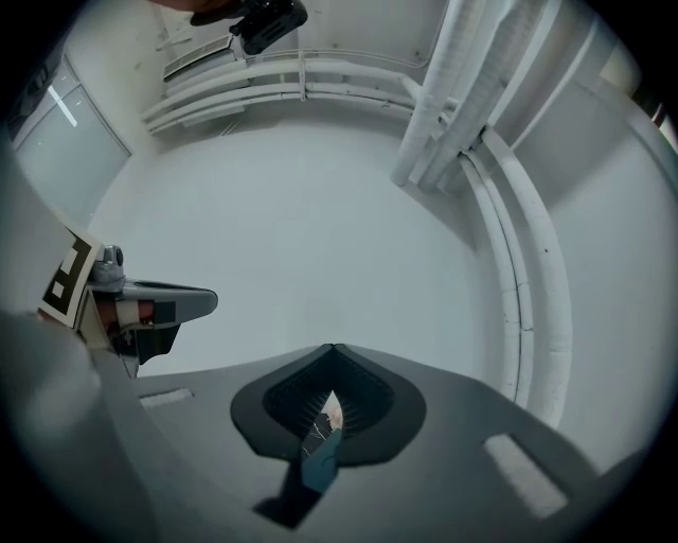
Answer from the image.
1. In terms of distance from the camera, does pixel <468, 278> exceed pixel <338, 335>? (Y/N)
Y
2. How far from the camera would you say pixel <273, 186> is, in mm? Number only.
824
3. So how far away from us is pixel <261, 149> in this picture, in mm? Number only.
940
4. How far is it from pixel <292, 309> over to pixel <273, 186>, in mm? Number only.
695
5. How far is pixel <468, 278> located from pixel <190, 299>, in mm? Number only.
1050
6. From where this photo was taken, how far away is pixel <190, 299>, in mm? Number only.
115
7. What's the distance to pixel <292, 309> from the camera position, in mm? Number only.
641
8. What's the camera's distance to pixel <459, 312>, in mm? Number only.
674
